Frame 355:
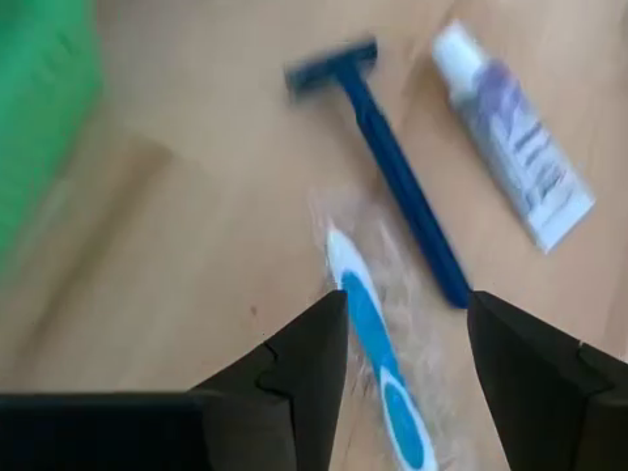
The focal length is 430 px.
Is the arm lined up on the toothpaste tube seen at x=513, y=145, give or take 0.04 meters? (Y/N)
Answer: N
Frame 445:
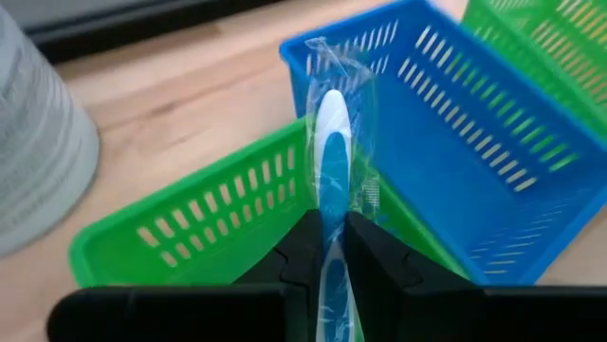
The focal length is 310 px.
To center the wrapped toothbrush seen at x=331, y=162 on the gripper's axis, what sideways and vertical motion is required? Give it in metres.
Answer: Left by 0.001 meters and up by 0.022 meters
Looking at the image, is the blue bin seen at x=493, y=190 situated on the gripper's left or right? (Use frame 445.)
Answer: Right
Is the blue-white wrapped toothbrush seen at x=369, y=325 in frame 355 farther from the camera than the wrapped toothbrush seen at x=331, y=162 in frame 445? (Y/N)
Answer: Y
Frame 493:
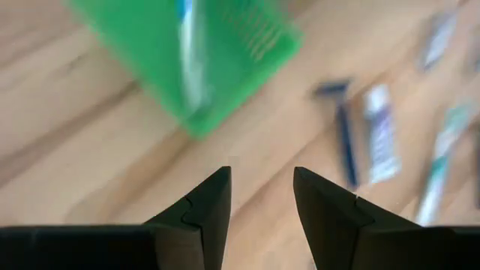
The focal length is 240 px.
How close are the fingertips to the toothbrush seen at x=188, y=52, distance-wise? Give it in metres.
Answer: Approx. 0.156 meters
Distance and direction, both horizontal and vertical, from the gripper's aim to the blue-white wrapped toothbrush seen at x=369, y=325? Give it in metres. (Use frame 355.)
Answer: Left by 0.011 meters and down by 0.032 meters
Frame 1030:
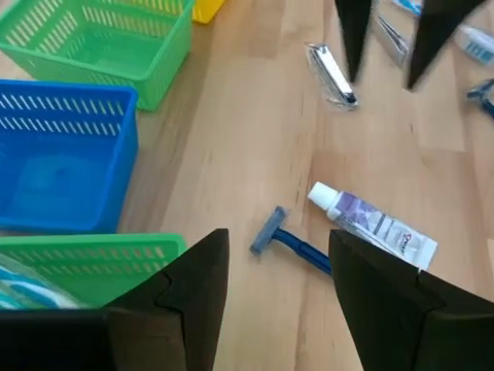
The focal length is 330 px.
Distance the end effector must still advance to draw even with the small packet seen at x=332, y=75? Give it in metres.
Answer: Approx. 0.248 meters
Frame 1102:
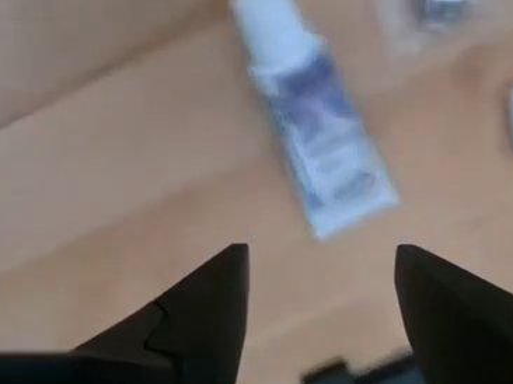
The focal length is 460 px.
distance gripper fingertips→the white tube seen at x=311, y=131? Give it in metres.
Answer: Approx. 0.059 meters
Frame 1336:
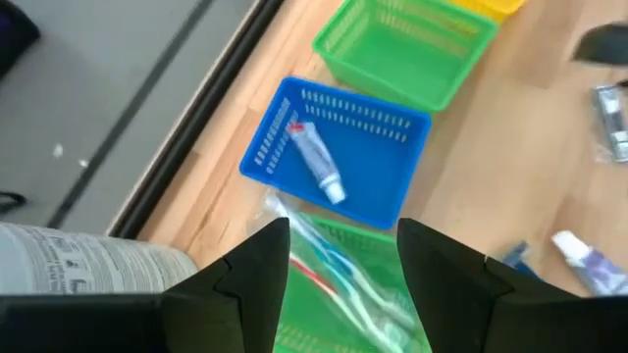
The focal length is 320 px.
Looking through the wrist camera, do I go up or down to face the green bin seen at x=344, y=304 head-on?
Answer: Down
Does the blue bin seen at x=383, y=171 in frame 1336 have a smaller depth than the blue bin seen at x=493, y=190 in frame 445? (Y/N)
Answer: N
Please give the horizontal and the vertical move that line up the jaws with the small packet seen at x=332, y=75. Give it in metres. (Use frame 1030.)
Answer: Right by 0.069 meters and up by 0.048 meters
